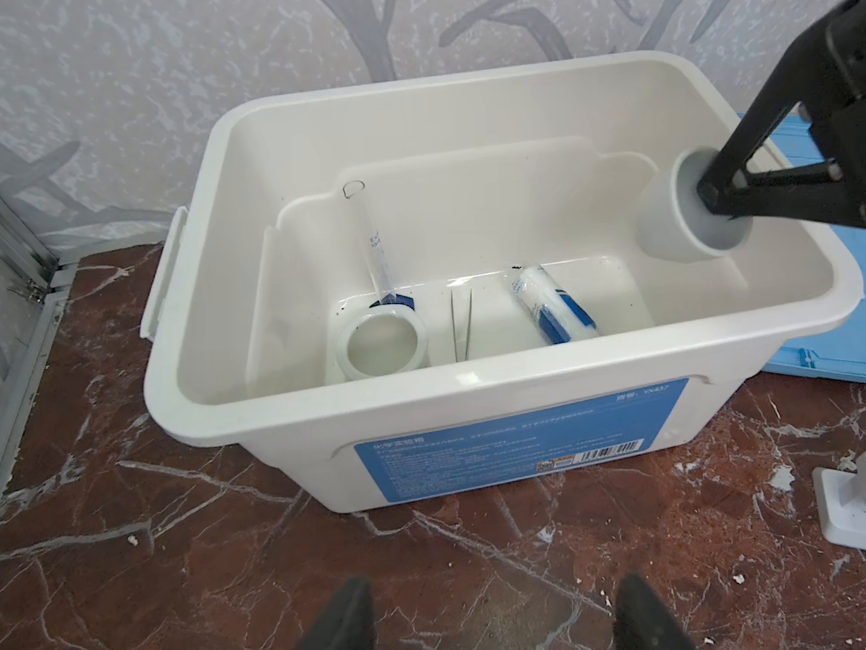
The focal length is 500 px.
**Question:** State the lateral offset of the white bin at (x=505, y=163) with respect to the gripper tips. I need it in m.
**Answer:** Right by 0.013 metres.

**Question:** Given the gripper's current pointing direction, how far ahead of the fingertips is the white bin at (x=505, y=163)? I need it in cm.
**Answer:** 34.2 centimetres.

